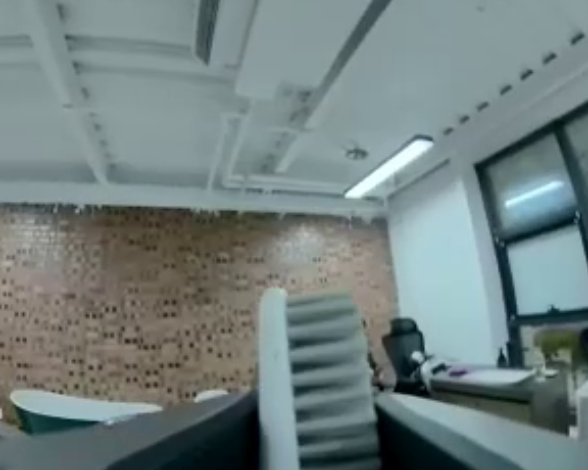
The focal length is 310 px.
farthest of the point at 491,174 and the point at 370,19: point at 491,174
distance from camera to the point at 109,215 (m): 3.34
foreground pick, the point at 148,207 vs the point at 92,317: point at 92,317
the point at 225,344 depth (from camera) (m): 3.39
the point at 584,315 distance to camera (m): 2.00
